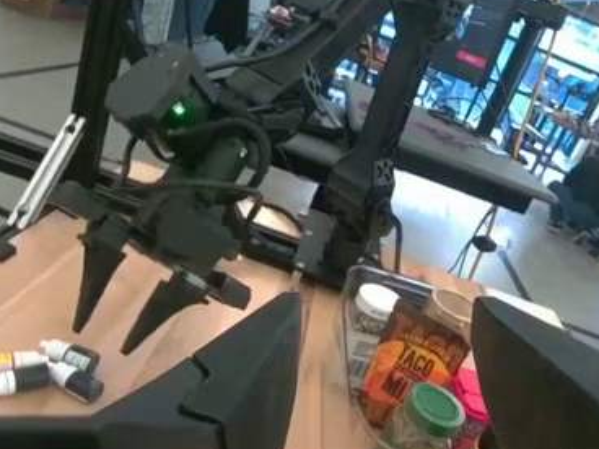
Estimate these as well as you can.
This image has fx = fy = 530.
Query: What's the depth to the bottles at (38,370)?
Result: 42.5 centimetres
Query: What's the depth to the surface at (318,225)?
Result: 80.3 centimetres
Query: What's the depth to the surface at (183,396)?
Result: 6.5 centimetres
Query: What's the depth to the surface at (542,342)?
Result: 7.8 centimetres
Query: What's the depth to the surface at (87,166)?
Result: 69.8 centimetres
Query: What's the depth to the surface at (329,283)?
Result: 70.6 centimetres
